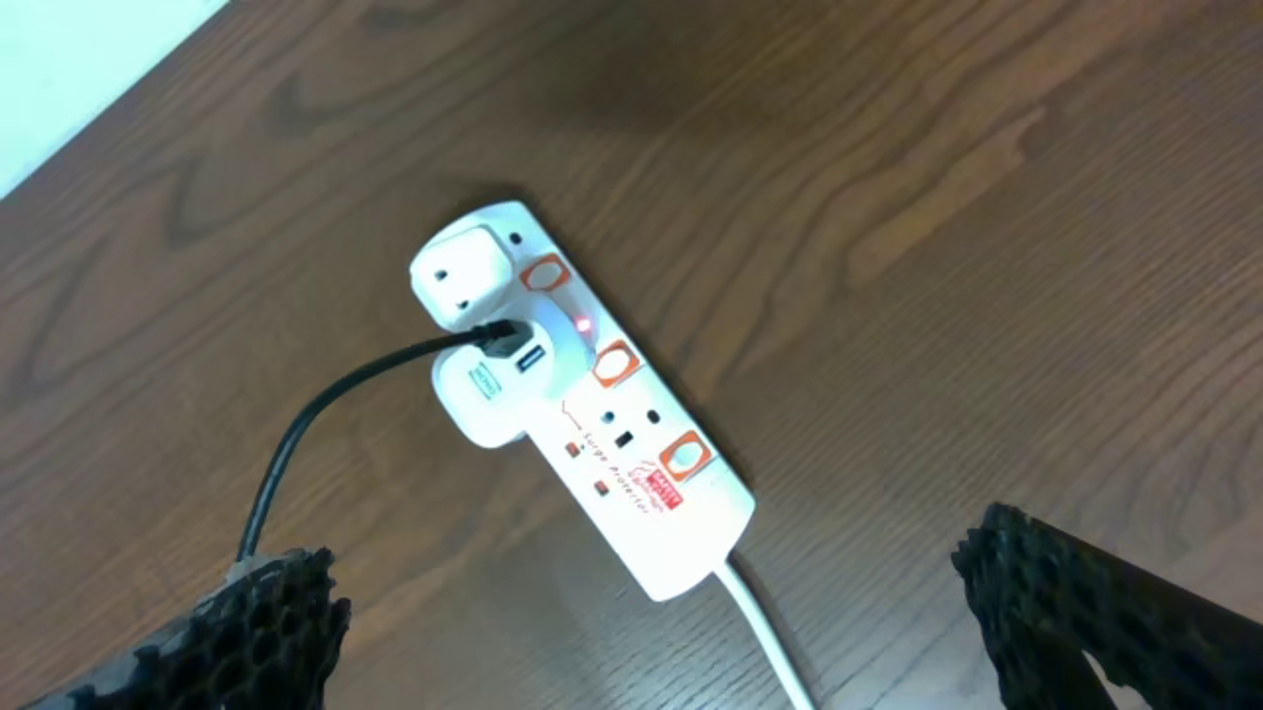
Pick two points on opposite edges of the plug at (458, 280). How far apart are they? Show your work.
True span ≈ 4.8 cm
Edges: (423, 304), (503, 251)
Apparent span = √((503 − 423)² + (304 − 251)²) = 96 px
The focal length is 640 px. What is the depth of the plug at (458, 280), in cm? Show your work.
Distance = focal length × true span / apparent span = 640 × 4.8 / 96 = 32.0 cm
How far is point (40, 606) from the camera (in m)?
0.36
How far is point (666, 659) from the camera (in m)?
0.31
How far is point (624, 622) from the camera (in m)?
0.32
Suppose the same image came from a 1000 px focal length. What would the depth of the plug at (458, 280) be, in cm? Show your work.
Distance = focal length × true span / apparent span = 1000 × 4.8 / 96 = 50.0 cm
